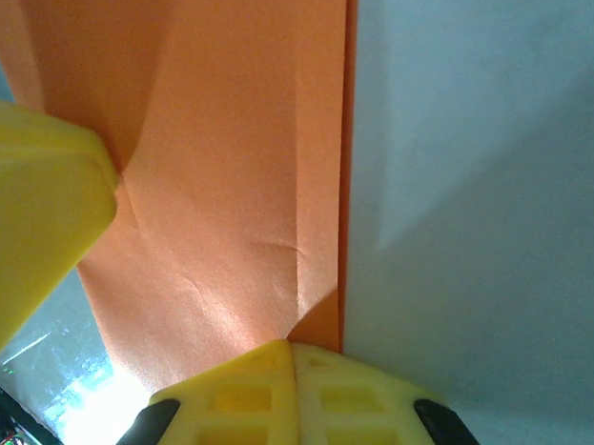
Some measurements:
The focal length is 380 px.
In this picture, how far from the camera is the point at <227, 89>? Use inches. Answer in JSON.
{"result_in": 2.6}
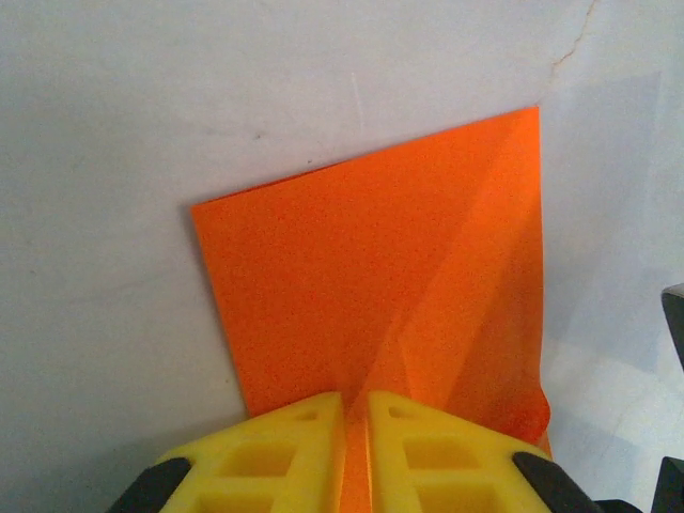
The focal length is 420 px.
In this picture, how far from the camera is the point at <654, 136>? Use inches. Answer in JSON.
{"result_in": 6.4}
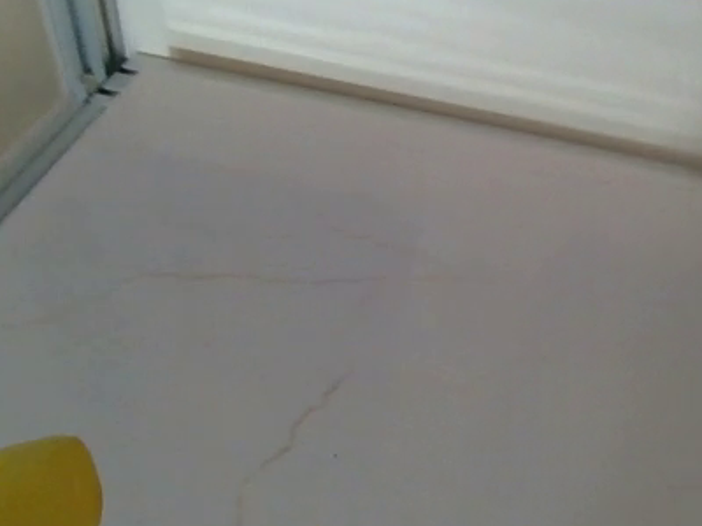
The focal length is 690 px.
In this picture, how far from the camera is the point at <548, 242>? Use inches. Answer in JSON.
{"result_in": 16.4}
